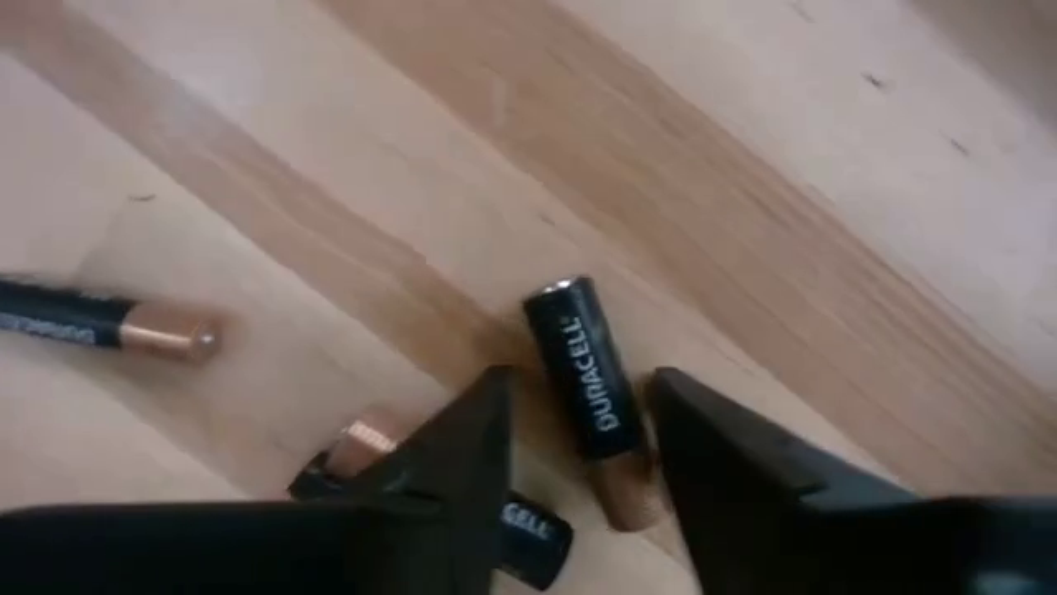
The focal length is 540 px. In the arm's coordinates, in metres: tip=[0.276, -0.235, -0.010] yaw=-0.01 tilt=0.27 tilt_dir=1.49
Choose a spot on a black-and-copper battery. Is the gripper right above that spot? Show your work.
Black-and-copper battery: pixel (590, 402)
Going straight down, the gripper lands at: (591, 389)
Offset right in the image ~ -0.001 m
Offset up in the image ~ 0.000 m
Image right, in the arm's axes = (cos(yaw), sin(yaw)) = (cos(-0.01), sin(-0.01)) = (1.000, -0.010)
Image up, in the arm's axes = (-sin(yaw), cos(yaw)) = (0.010, 1.000)
Move = offset right * image right + offset up * image up = -0.001 * (1.000, -0.010) + 0.000 * (0.010, 1.000) = (-0.001, 0.000) m
Goal = tip + move = (0.276, -0.235) + (-0.001, 0.000) = (0.275, -0.235) m
Length of the move = sqrt((-0.001)**2 + 0.000**2) = 0.001 m
Lined up (within 0.02 m)? 0.001 < 0.02, so yes
